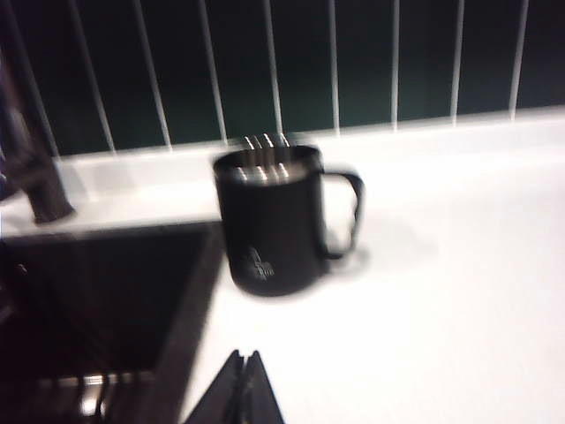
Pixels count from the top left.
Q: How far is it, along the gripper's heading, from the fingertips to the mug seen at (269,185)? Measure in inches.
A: ~7 in.
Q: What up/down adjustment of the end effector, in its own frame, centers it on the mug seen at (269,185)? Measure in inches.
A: Down by 2 in.
